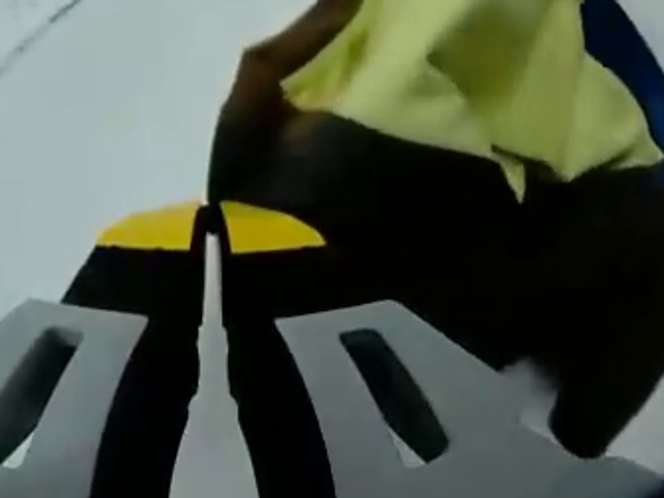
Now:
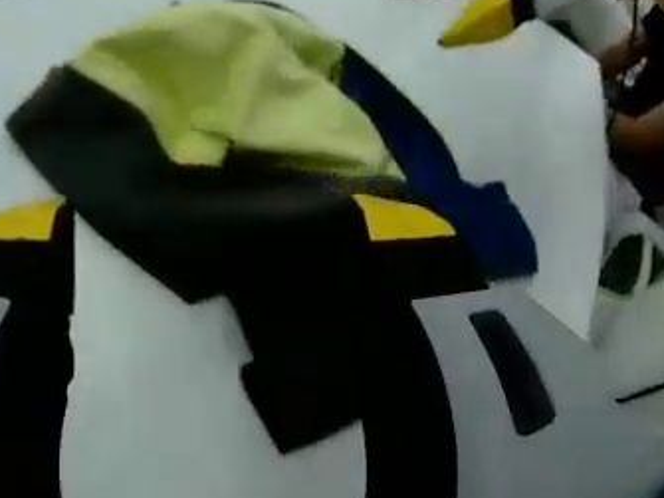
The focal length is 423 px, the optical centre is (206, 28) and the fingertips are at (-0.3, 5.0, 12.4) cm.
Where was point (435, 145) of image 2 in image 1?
[658, 81]
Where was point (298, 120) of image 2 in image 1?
[584, 110]
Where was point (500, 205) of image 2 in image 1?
out of view
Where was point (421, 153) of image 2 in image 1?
[653, 96]
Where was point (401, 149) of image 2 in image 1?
[641, 100]
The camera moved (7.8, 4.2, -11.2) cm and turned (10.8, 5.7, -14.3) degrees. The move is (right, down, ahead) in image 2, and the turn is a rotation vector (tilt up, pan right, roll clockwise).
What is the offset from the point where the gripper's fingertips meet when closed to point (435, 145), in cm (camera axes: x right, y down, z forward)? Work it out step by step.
Match in image 1: (658, 81)
Lens distortion: too large to triangulate
Depth by eye ≈ 24.5 cm
Right of the camera ≈ 15.3 cm
Down from the camera ≈ 7.8 cm
Offset = (right, down, depth) - fingertips = (15.3, 7.8, 24.5) - (-0.3, 5.0, 12.4) = (15.6, 2.8, 12.1) cm
Would closing now pinch that exact spot? no
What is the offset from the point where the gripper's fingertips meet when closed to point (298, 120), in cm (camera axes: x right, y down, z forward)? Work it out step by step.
Match in image 1: (584, 110)
Lens distortion: too large to triangulate
Depth by eye ≈ 23.6 cm
Right of the camera ≈ 5.3 cm
Down from the camera ≈ 5.3 cm
Offset = (right, down, depth) - fingertips = (5.3, 5.3, 23.6) - (-0.3, 5.0, 12.4) = (5.6, 0.3, 11.2) cm
Would closing now pinch that exact spot? no
